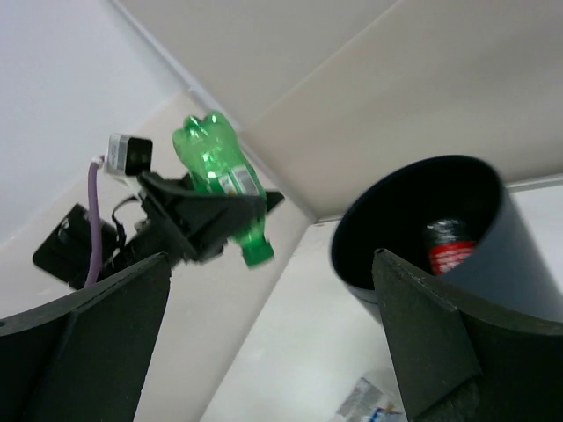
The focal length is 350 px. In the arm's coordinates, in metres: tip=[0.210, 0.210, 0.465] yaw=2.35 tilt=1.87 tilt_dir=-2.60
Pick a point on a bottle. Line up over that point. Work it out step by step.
Bottle: pixel (449, 241)
Spot straight below the gripper: below the picture
Gap right in the picture: about 0.080 m
Gap up in the picture: about 0.289 m
Picture right, in the arm's axes = (cos(yaw), sin(yaw)) = (cos(2.35), sin(2.35)) = (-0.703, 0.711)
Picture up, in the arm's axes = (-sin(yaw), cos(yaw)) = (-0.711, -0.703)
Move = gap right * picture right + gap up * picture up = 0.080 * (-0.703, 0.711) + 0.289 * (-0.711, -0.703) = (-0.262, -0.146) m
Target = tip + move = (0.210, 0.210) + (-0.262, -0.146) = (-0.052, 0.064) m
Distance to move = sqrt((-0.262)^2 + (-0.146)^2) = 0.300 m
Already lined up (within 0.02 m)? 0.300 >= 0.02, so no
